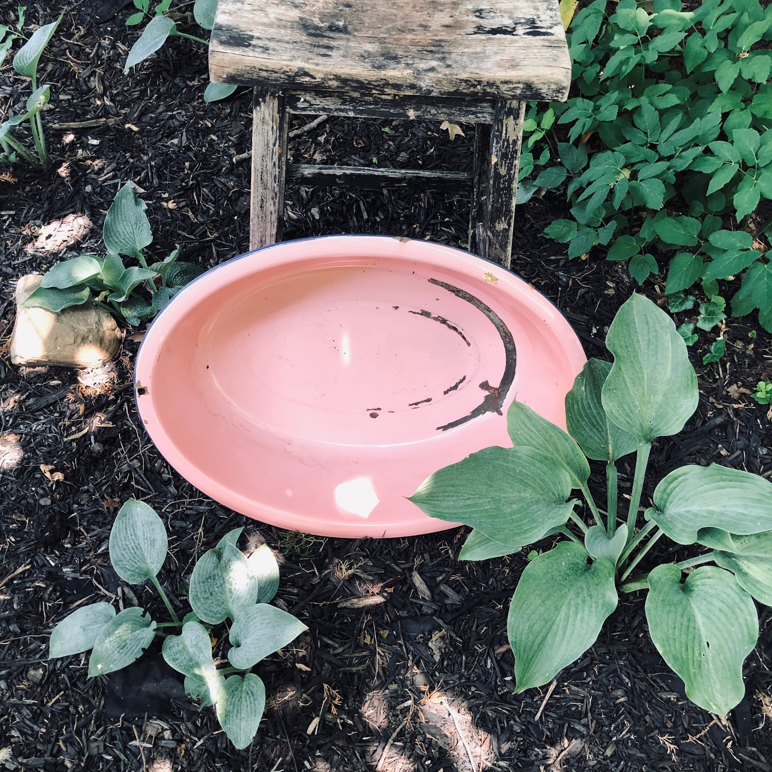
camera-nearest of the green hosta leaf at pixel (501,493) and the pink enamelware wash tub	The green hosta leaf
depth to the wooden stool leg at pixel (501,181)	1.22 meters
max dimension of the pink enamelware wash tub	0.58 meters
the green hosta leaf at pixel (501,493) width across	0.10 meters
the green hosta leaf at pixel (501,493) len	0.18 meters
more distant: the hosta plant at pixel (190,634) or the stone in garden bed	The stone in garden bed
